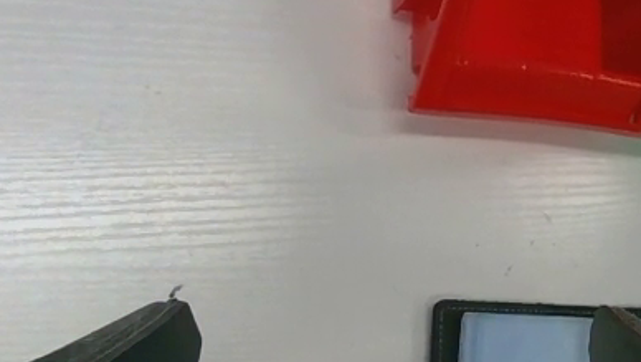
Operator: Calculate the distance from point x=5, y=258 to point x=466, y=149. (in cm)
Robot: 19.1 cm
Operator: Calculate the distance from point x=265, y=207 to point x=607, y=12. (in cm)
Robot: 19.0 cm
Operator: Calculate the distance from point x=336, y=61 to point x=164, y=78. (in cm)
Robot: 7.1 cm
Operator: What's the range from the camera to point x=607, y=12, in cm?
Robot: 33.9 cm
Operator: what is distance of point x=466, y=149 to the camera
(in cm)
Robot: 32.2 cm
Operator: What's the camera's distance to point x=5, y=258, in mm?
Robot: 274 mm
